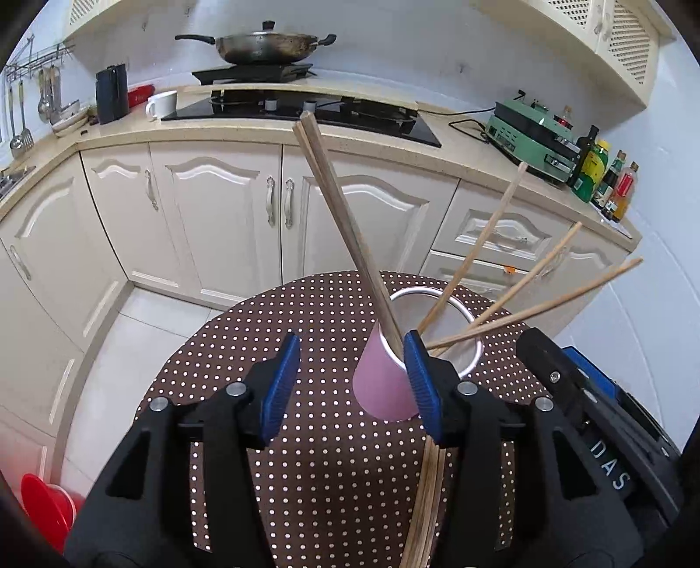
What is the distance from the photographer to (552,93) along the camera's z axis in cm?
71.4

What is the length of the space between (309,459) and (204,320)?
989 mm

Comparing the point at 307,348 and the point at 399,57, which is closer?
the point at 307,348

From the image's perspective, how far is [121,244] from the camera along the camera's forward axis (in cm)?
78.4

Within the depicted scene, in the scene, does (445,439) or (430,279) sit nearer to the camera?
(445,439)

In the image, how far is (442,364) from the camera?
0.093 m

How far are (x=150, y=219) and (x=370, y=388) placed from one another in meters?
0.866

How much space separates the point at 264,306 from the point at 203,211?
0.525 meters

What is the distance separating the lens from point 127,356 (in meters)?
0.776

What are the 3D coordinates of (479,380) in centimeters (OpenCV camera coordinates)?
(14.6, 12.6, 26.5)

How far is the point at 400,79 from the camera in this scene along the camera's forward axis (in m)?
0.835

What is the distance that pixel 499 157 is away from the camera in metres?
0.655

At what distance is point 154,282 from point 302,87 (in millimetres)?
961

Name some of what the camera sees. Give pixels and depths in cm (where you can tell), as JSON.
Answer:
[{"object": "white mug", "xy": [163, 104], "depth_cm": 50.7}, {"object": "round polka-dot table", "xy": [306, 437], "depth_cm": 20.2}, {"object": "pink cup", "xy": [382, 385], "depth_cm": 18.5}, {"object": "wok", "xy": [263, 46], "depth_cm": 50.5}, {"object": "hob", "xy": [302, 112]}, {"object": "red bucket", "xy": [46, 507]}]

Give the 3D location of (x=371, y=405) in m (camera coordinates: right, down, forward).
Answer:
(0.017, 0.119, 0.216)

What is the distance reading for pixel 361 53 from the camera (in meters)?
0.771

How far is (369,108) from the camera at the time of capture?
62.3 centimetres

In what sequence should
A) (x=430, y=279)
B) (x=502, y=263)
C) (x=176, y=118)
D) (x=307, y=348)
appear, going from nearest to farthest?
1. (x=307, y=348)
2. (x=430, y=279)
3. (x=176, y=118)
4. (x=502, y=263)
